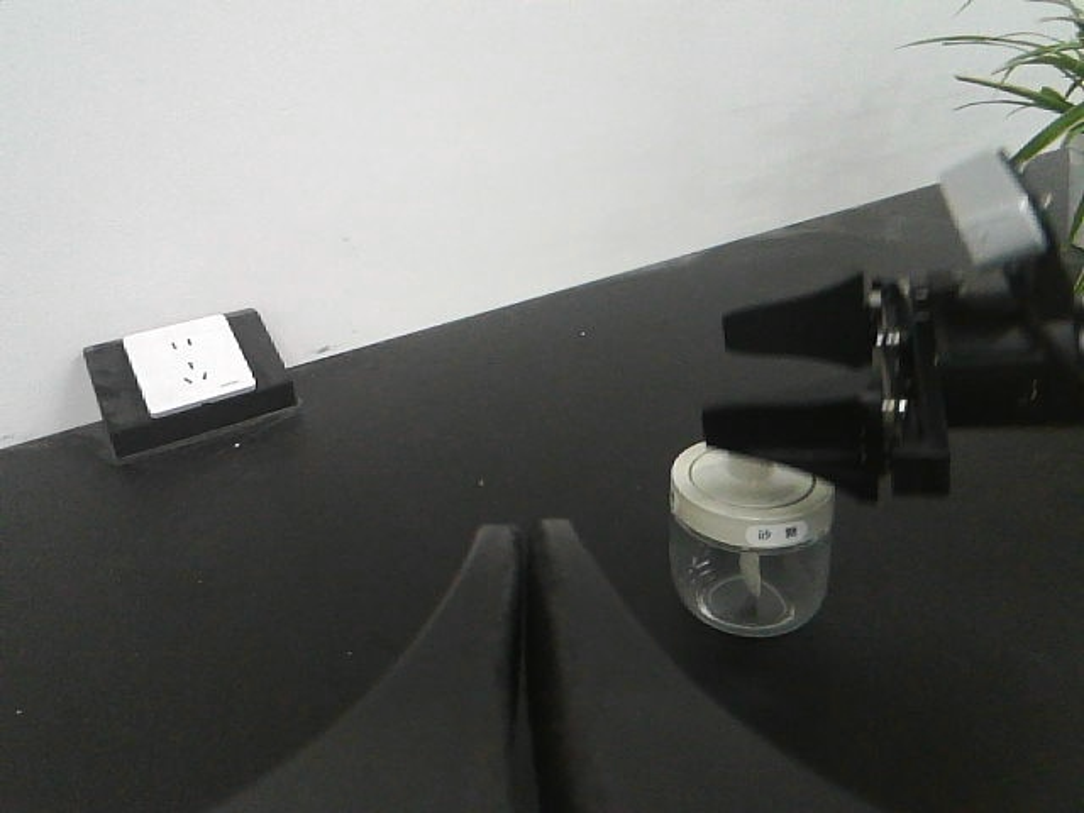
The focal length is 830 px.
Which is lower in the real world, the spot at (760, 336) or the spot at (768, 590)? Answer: The spot at (768, 590).
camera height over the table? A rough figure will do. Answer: Around 310mm.
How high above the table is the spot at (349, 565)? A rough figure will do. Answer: Around 0mm.
